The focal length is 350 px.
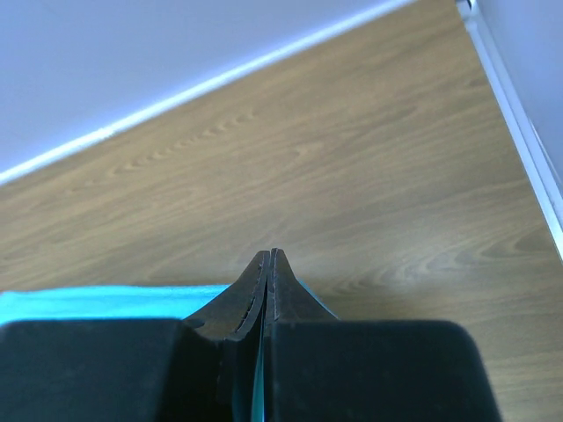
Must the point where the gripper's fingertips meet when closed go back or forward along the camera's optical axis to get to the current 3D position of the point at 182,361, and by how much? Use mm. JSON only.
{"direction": "back", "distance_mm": 114}

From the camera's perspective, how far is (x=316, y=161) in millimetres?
398

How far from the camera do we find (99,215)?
511 millimetres

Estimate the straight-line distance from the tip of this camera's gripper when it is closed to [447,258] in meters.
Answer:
0.24

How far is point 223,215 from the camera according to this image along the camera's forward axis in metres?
0.43

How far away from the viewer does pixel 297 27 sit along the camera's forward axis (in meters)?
0.43

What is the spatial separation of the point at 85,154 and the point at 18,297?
0.24 metres

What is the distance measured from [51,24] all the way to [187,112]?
176 mm

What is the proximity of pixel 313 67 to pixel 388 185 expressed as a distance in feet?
0.59

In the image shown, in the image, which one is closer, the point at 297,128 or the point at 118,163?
the point at 297,128

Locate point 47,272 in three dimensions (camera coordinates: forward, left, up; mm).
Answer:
(530, 364, -90)

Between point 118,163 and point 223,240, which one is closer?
point 223,240

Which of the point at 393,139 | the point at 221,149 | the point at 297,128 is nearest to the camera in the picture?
the point at 393,139

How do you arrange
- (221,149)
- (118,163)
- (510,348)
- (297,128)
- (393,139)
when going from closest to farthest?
(510,348), (393,139), (297,128), (221,149), (118,163)

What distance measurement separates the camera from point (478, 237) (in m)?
0.32

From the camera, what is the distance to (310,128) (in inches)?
16.11

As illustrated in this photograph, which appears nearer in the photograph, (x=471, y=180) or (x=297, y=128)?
(x=471, y=180)

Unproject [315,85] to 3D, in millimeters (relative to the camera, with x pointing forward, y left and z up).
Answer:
(420, -39, 155)

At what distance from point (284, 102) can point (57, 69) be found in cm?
29.0

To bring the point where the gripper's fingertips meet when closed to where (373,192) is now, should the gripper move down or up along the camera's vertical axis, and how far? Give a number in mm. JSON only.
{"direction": "up", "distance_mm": 42}

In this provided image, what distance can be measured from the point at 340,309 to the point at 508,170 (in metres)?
0.21

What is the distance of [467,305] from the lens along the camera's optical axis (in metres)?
0.31

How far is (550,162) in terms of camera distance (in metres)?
0.31

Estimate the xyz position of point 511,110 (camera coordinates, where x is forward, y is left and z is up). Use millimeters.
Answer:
(332, -220, 100)

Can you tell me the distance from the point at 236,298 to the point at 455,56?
1.255 feet

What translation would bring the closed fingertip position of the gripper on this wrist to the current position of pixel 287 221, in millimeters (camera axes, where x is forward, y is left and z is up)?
(247, -10, 10)

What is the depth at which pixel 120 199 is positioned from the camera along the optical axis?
0.50m
